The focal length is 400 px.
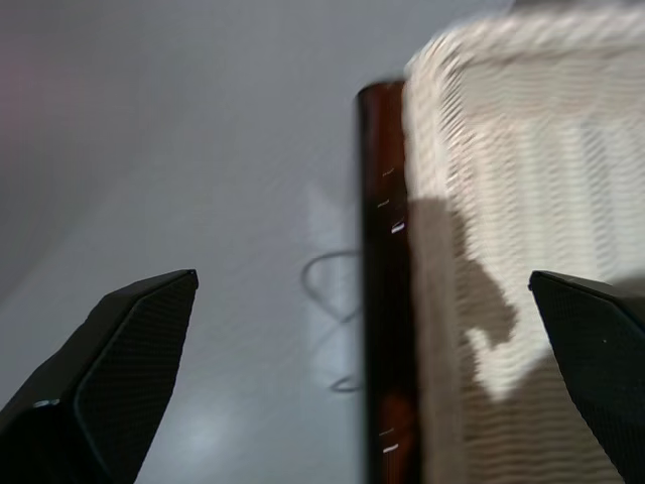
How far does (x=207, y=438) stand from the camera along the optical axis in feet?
1.990

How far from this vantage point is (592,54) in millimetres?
180

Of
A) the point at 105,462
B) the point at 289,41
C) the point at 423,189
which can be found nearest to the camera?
the point at 105,462

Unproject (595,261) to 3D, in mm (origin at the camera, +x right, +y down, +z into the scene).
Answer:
(153, 9, 217)

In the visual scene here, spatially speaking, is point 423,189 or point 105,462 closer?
point 105,462

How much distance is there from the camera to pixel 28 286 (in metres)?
0.720

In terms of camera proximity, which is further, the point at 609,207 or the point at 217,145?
the point at 217,145

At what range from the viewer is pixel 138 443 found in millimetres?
79

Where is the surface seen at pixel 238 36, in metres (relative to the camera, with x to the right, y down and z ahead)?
(-0.143, -0.368, 0.694)

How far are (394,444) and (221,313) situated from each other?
45.5 centimetres

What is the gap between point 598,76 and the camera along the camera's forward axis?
0.612ft

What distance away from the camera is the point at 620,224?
217 millimetres

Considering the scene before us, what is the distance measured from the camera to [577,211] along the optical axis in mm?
221

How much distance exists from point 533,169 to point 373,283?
0.112m

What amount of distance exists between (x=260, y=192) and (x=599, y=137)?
49.1 centimetres

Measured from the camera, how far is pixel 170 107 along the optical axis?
708mm

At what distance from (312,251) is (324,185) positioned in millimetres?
105
